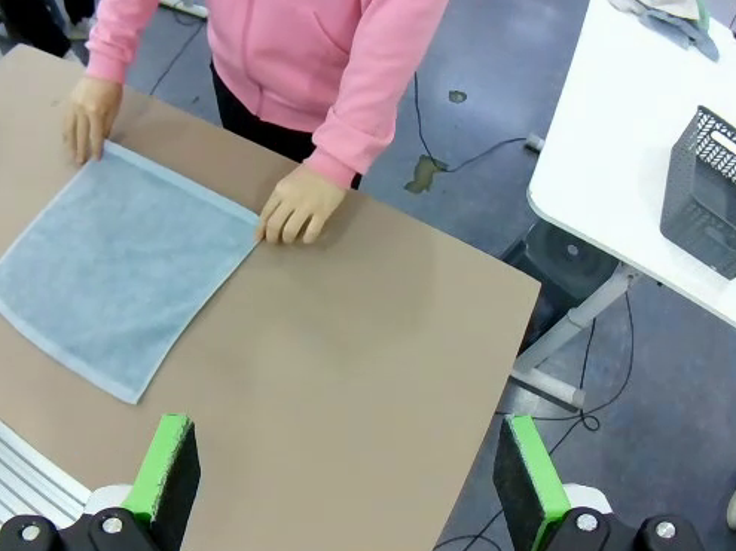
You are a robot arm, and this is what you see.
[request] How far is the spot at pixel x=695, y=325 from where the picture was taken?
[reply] About 186.9 centimetres.
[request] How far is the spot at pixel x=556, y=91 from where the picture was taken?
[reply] About 235.7 centimetres.
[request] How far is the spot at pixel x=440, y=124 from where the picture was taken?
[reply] About 214.7 centimetres.
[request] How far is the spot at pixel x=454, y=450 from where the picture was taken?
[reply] About 69.6 centimetres.
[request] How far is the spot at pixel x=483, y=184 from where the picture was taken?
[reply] About 202.8 centimetres.
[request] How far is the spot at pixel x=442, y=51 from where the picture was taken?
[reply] About 237.3 centimetres.
